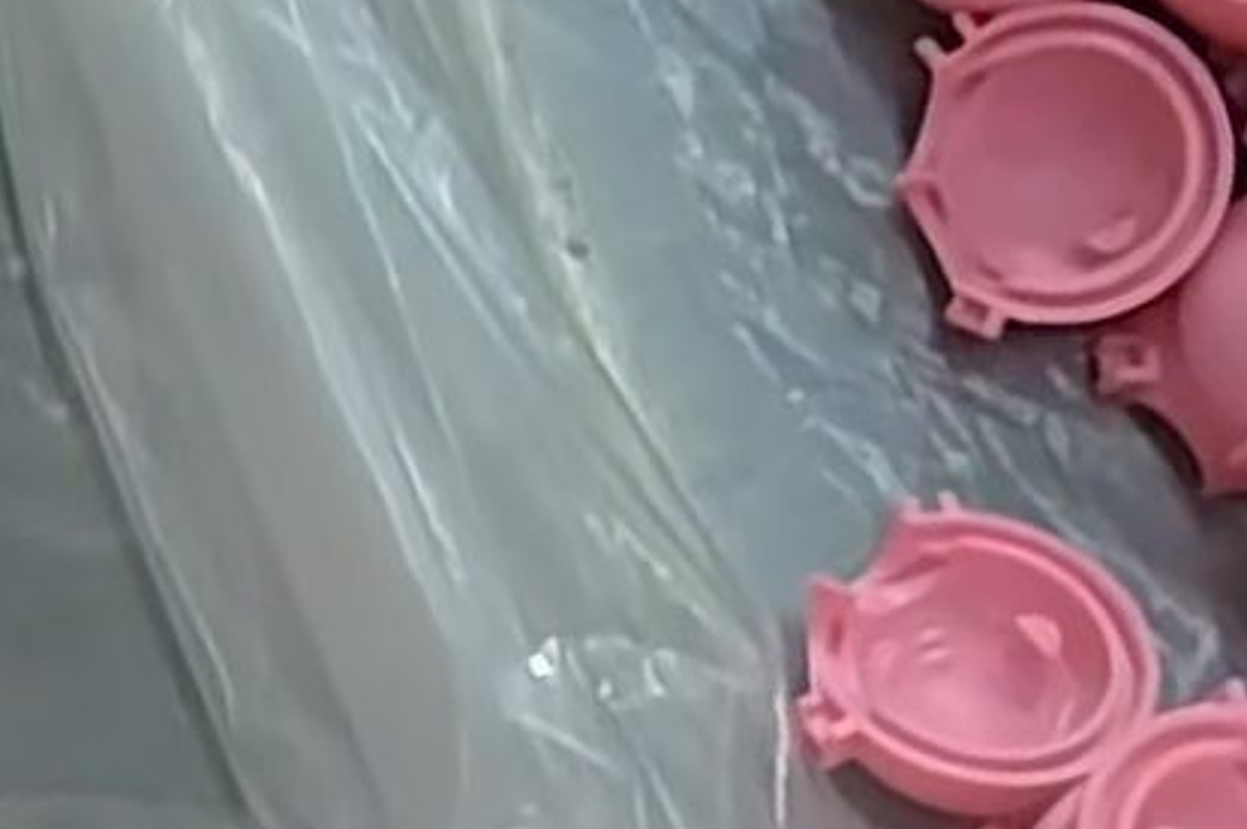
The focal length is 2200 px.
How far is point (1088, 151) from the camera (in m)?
0.20
